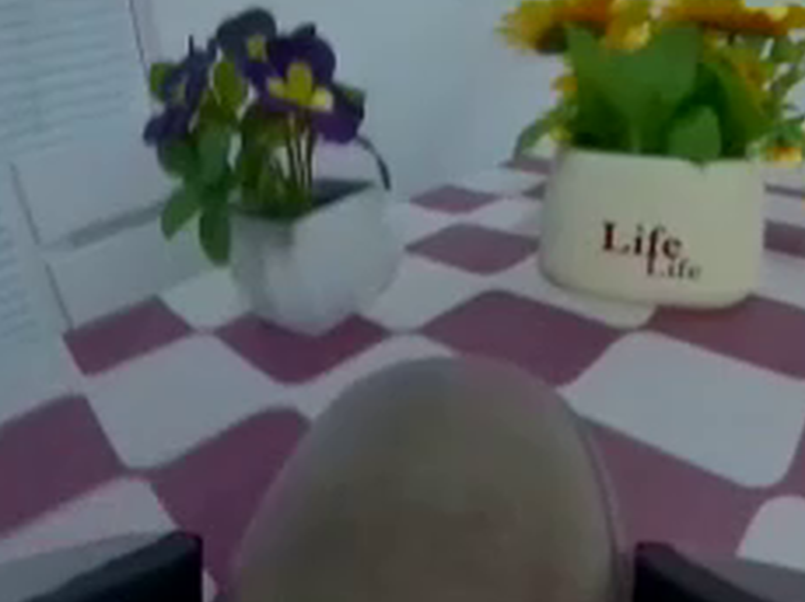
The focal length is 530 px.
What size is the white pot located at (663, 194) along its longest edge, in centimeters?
~10.9 centimeters

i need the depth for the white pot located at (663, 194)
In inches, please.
~8.9 inches

